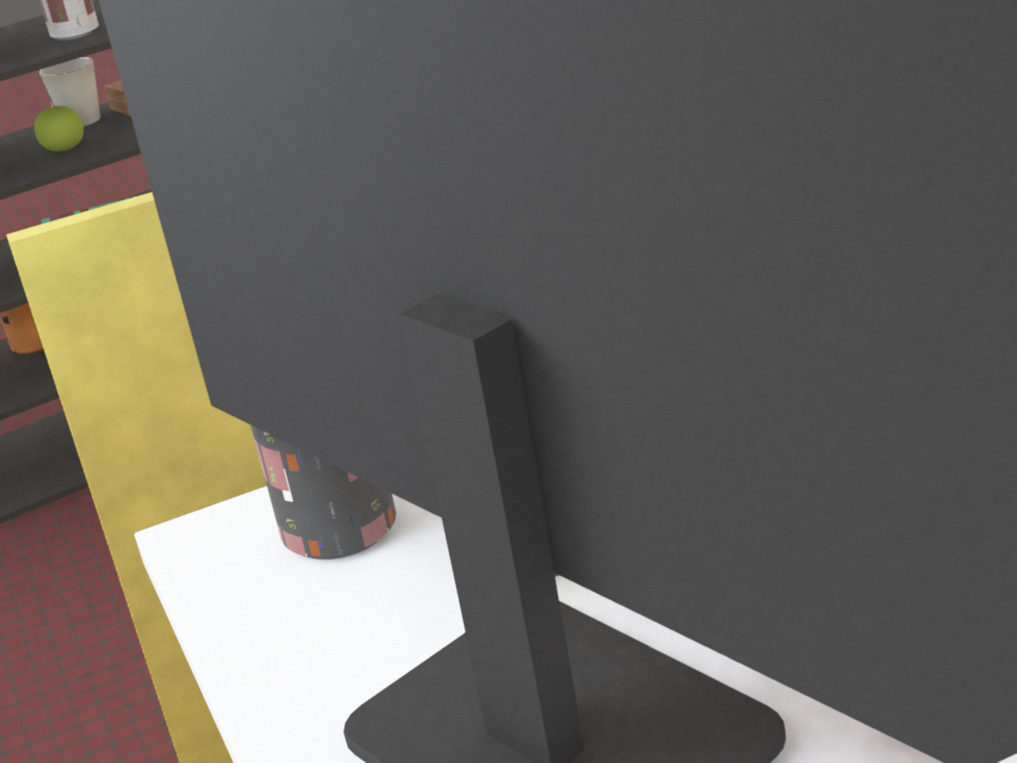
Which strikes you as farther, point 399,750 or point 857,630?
point 399,750

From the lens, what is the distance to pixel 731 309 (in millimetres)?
653

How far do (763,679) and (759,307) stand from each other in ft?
1.20

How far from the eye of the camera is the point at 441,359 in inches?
30.72

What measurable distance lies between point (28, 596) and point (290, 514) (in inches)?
57.48

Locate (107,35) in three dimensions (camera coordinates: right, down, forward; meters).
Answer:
(-0.621, -0.535, 2.484)

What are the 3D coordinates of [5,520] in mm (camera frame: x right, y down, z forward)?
(-824, 228, 2630)

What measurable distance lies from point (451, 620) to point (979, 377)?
1.735 feet

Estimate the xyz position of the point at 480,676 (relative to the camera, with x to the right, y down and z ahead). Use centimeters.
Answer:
(-1.5, 16.4, 89.3)

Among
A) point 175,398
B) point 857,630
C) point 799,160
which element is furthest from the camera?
point 175,398

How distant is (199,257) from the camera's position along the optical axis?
38.76 inches

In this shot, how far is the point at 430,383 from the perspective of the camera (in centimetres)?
79.8

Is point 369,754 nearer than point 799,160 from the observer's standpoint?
No

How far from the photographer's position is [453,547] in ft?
2.80

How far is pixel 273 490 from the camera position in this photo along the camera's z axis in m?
1.10

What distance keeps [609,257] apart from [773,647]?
0.19m

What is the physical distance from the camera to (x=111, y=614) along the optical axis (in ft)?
7.70

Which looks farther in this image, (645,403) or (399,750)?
(399,750)

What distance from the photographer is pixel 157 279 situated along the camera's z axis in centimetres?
137.2

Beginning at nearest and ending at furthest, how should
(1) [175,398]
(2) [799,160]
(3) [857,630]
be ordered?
1. (2) [799,160]
2. (3) [857,630]
3. (1) [175,398]

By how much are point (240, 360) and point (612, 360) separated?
0.35 metres

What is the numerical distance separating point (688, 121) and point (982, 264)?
0.13 m

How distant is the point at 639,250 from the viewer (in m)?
0.68
